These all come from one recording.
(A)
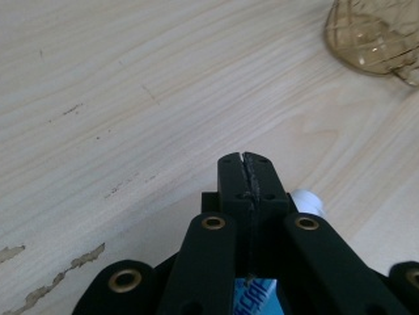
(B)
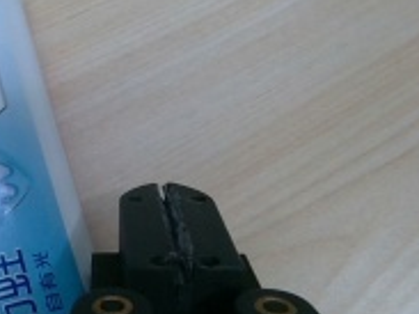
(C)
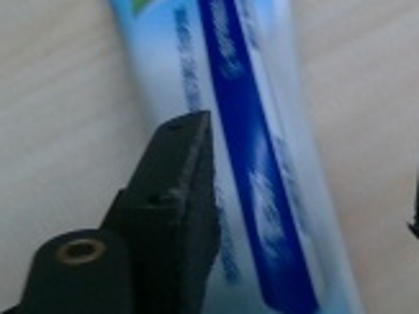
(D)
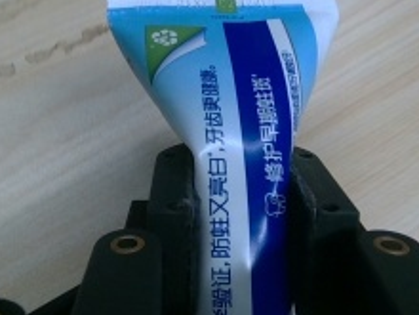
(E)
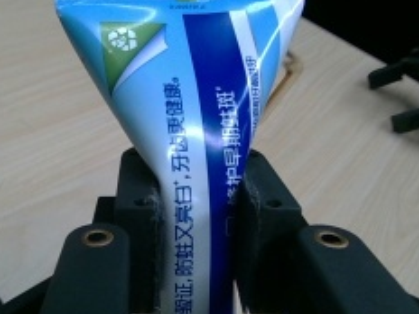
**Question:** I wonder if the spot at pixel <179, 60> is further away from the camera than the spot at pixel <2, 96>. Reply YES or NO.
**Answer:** NO.

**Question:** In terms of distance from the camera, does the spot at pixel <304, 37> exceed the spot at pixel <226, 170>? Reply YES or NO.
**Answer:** YES.

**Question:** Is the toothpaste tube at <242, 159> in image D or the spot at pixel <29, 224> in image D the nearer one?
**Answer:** The toothpaste tube at <242, 159> in image D.

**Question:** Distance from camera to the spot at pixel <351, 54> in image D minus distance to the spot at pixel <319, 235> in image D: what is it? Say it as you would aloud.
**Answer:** Nine centimetres.

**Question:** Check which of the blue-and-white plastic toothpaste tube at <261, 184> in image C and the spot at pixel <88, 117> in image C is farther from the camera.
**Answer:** The spot at pixel <88, 117> in image C.

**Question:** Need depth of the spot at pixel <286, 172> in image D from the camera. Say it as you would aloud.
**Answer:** Eight centimetres.

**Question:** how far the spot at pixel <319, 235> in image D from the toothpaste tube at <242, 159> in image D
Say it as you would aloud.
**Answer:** Two centimetres.

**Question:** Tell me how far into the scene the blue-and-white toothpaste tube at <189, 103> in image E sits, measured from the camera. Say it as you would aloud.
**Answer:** Eight centimetres.

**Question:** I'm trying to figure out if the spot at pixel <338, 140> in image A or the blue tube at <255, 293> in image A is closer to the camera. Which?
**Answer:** The blue tube at <255, 293> in image A.

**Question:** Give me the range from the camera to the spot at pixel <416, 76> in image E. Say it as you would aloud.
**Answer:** Fifty-three centimetres.

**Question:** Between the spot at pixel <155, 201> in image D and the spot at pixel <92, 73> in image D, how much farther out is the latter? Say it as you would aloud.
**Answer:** Seven centimetres.

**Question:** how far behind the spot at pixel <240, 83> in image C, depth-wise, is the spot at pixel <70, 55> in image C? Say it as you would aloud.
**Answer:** Three centimetres.

